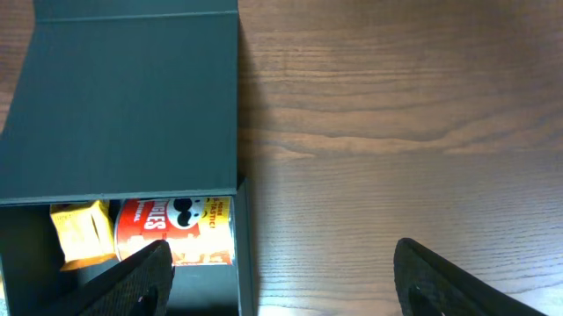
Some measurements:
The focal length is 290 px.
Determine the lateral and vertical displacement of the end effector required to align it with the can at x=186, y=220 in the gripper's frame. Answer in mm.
78 mm left, then 78 mm down
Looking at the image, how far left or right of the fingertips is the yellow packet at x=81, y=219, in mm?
191 mm left
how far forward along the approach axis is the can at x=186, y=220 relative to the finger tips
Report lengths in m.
about 0.123 m
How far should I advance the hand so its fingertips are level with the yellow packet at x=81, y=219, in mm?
about 149 mm
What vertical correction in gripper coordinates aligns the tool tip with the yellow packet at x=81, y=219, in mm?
97 mm down
